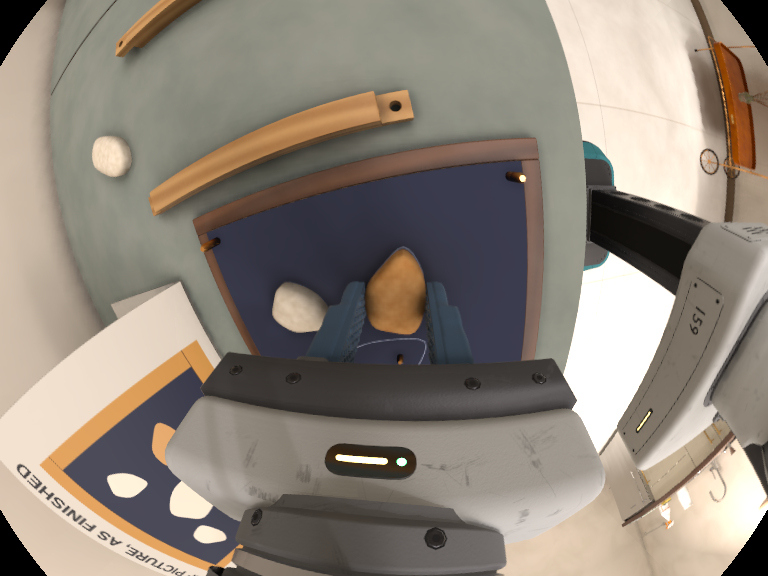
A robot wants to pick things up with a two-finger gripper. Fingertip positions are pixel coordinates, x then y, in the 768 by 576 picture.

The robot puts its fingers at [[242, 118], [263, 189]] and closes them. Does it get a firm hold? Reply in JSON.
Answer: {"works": true}

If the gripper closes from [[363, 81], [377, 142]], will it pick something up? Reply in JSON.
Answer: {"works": false, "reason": "off_balance"}

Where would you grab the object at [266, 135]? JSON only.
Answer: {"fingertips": [[241, 128], [254, 182]]}

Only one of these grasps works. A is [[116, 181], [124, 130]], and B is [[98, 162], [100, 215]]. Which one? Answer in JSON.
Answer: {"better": "A", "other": "misses"}

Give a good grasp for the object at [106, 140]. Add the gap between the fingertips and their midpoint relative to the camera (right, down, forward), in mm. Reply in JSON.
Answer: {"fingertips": [[111, 181], [118, 125]], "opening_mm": 59, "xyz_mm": [-267, -132, 141]}

